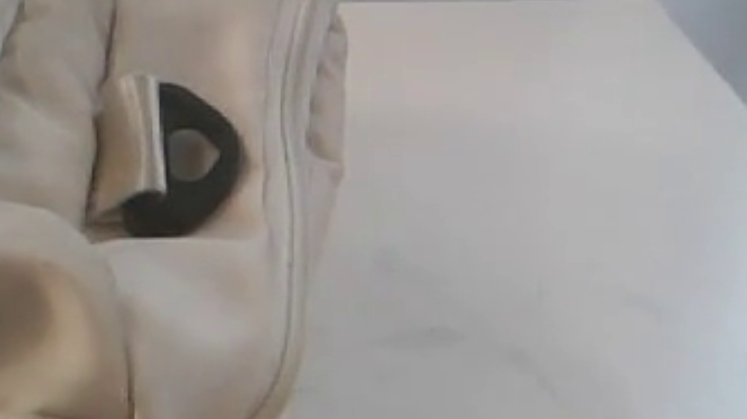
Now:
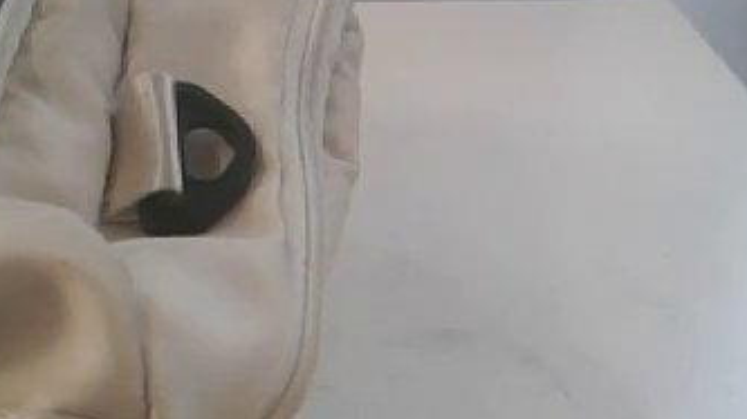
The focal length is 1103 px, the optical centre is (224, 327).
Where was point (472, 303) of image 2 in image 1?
[458, 302]
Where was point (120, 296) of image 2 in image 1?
[103, 298]
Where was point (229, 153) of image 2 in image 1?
[214, 154]
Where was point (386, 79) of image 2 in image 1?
[373, 79]
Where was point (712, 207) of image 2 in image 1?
[697, 205]
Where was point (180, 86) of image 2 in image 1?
[164, 87]
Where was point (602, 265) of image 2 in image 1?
[588, 264]
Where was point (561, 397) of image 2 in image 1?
[548, 396]
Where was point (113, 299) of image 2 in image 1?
[96, 300]
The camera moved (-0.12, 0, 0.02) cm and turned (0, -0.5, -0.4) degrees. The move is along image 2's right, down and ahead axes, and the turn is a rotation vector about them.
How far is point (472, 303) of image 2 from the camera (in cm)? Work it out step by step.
Same point in image 1: (458, 302)
Lens distortion: small
With the camera's turn undone = (458, 302) rotated by (0, 0.5, 0.4) degrees = (468, 304)
Parallax in x = 468 − 472 = -4 px, too small to triangulate
Estimated depth ≈ 43.1 cm
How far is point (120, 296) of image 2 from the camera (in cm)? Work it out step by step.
Same point in image 1: (103, 298)
Lens distortion: small
With the camera's turn undone = (103, 298) rotated by (0, 0.5, 0.4) degrees = (113, 297)
Parallax in x = 113 − 120 = -7 px, too small to triangulate
Estimated depth ≈ 18.8 cm
